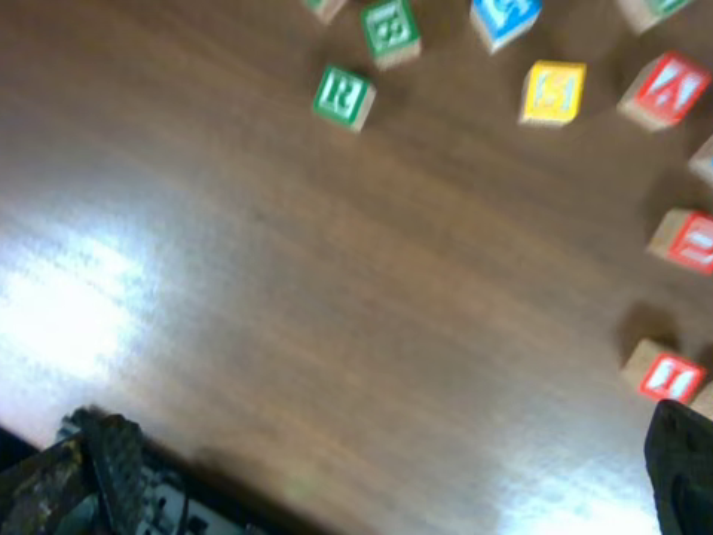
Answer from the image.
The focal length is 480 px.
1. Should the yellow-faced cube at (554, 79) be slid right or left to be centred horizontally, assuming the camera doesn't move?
Left
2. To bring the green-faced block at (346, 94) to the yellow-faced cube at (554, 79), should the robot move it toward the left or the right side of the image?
Right
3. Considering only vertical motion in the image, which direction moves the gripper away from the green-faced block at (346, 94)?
Down
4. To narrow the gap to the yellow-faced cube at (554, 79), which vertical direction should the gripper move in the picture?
Up
